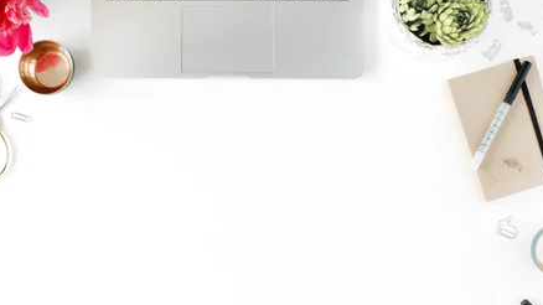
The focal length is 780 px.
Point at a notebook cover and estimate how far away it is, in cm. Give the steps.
Pixel: (513, 134)
Opposite edges: (482, 71), (532, 187)
Apparent size = √((532 − 482)² + (187 − 71)²) = 126 px
Actual size ≈ 14.6 cm
Depth = focal length × actual size / apparent size = 780 × 14.6 / 126 = 90.4 cm
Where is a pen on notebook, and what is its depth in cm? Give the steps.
Pixel: (501, 114)
Opposite edges: (472, 167), (528, 62)
Apparent size = √((528 − 472)² + (167 − 62)²) = 119 px
Actual size ≈ 13.6 cm
Depth = focal length × actual size / apparent size = 780 × 13.6 / 119 = 89.1 cm
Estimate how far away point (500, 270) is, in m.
0.900
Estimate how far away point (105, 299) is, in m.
0.906
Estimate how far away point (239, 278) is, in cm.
90.4
